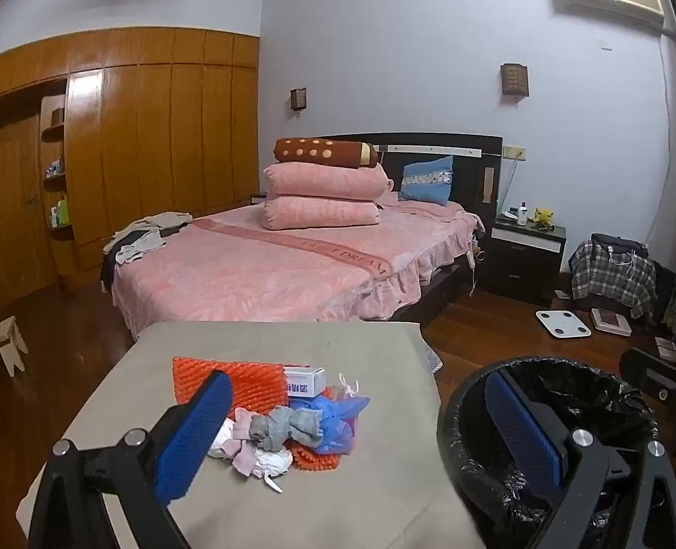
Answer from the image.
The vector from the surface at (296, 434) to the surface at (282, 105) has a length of 3.6 m.
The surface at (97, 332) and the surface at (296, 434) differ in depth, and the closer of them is the surface at (296, 434).
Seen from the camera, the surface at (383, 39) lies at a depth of 2.1 m.
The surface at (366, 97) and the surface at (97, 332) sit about 2.8 m from each other.
